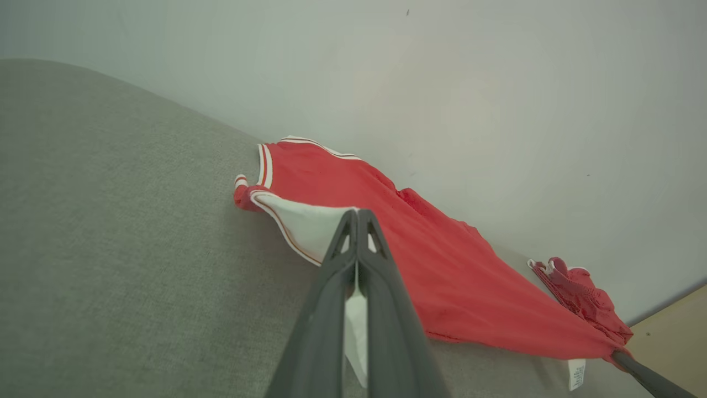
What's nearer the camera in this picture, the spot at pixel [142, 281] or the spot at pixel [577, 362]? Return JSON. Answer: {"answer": "spot at pixel [142, 281]"}
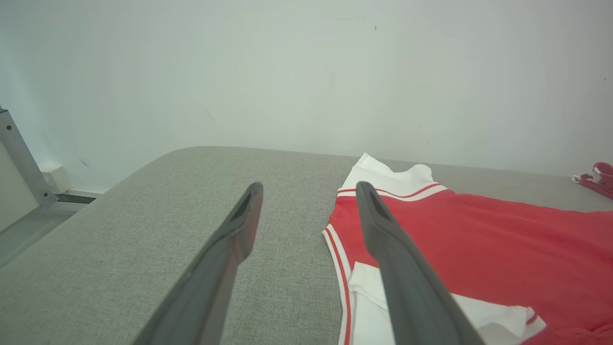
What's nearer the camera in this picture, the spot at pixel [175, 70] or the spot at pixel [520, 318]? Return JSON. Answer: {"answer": "spot at pixel [520, 318]"}
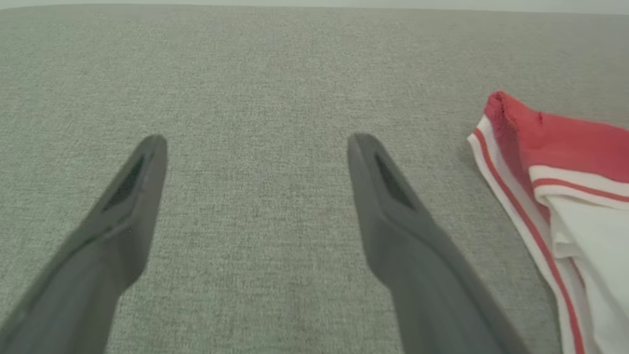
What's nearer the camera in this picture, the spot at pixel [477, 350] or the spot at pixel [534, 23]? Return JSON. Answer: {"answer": "spot at pixel [477, 350]"}
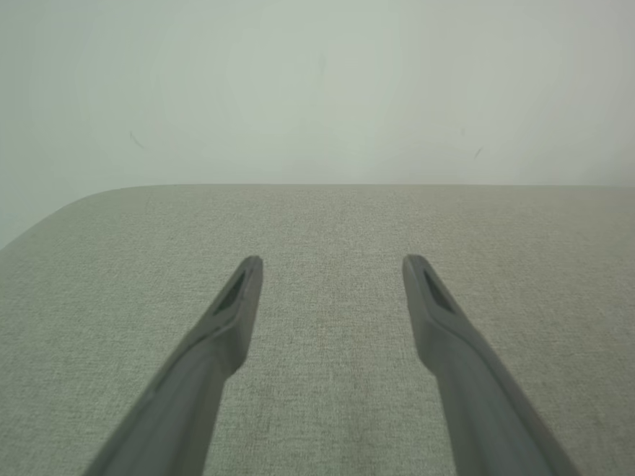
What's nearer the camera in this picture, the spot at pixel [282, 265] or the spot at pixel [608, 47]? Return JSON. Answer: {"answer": "spot at pixel [282, 265]"}
